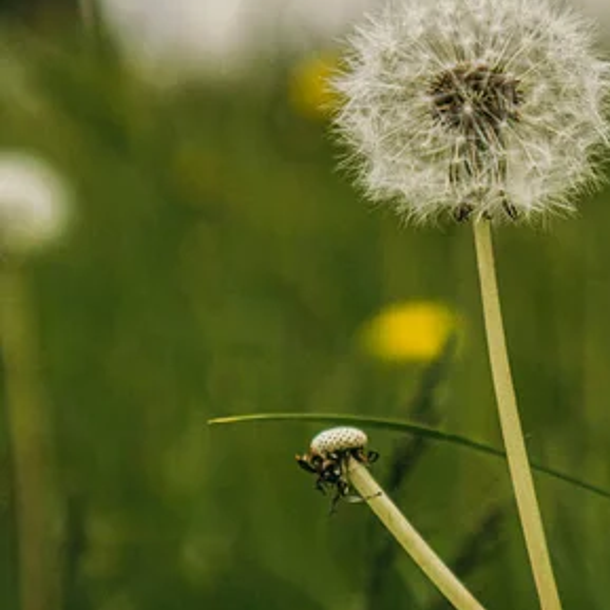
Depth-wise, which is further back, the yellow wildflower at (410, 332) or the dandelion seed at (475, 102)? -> The yellow wildflower
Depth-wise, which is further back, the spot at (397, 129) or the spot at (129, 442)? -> The spot at (129, 442)
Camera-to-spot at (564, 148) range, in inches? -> 13.6 inches
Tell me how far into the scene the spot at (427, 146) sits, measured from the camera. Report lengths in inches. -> 13.6 inches
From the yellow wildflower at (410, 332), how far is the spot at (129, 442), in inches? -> 9.0 inches
